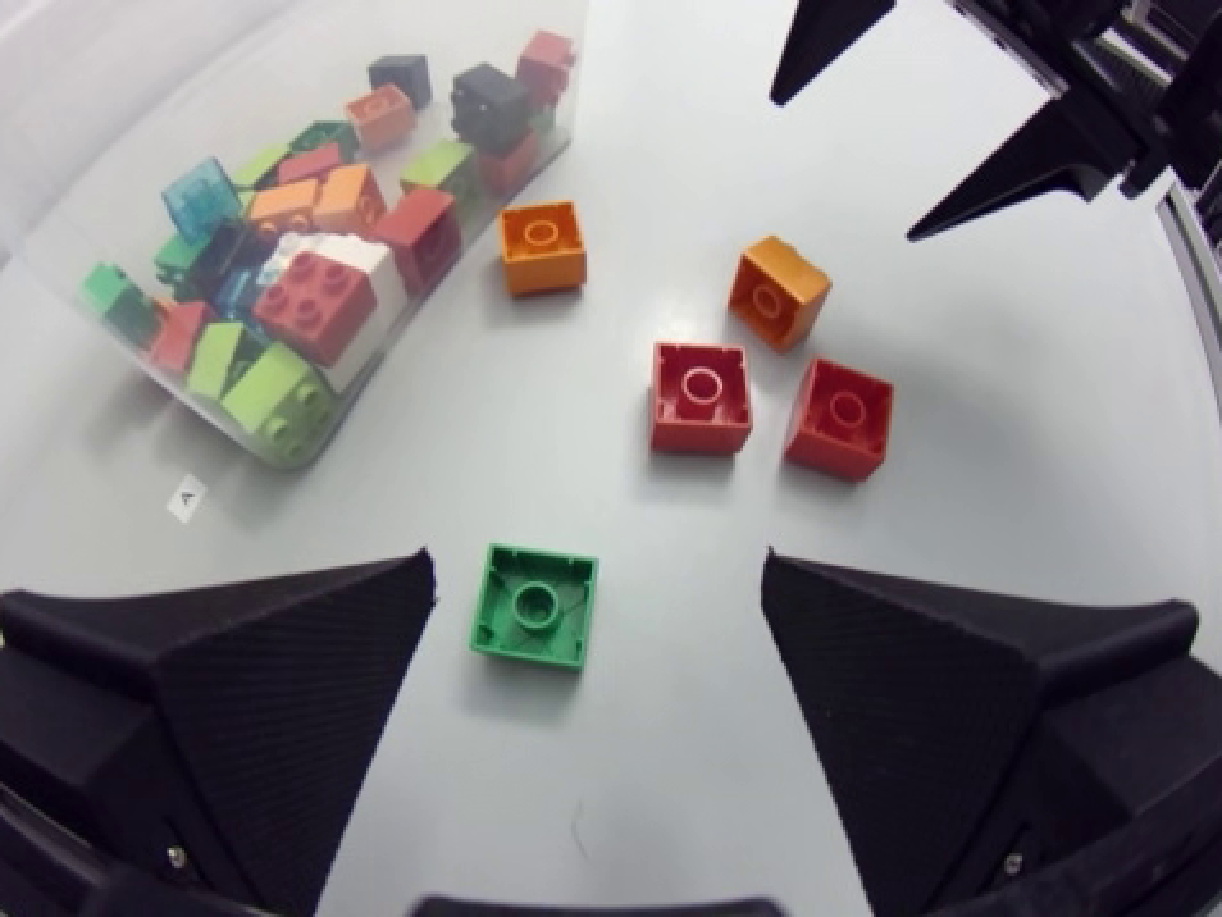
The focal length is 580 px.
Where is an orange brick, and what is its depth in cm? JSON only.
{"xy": [544, 247], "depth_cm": 22.0}
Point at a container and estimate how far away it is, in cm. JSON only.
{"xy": [242, 162], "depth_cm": 11.1}
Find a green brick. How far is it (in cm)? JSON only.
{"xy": [280, 400], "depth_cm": 17.0}
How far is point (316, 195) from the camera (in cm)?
14.2
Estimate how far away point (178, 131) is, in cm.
8.8
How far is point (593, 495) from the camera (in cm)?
19.3
